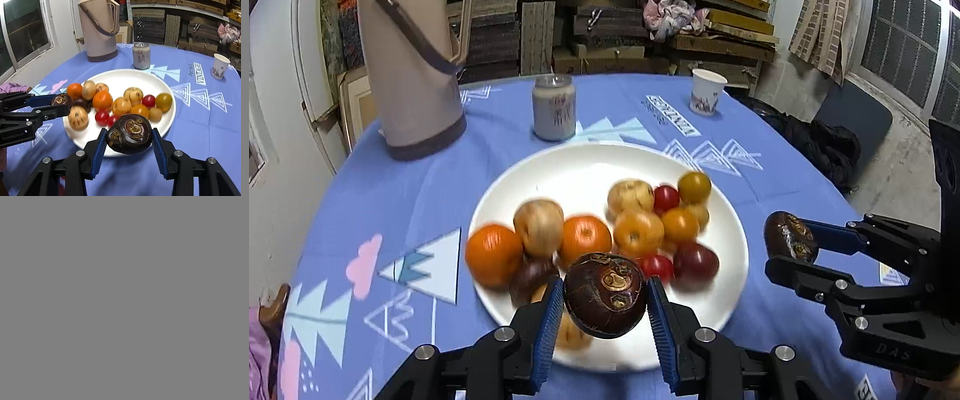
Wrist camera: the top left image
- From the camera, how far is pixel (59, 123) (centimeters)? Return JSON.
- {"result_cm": 26.9}
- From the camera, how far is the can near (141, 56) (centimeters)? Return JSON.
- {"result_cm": 38.1}
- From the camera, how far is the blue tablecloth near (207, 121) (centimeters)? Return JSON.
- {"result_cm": 21.4}
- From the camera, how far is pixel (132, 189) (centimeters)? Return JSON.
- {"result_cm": 14.5}
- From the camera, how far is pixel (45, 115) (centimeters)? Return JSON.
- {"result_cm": 12.3}
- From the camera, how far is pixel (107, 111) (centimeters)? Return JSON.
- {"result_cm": 25.9}
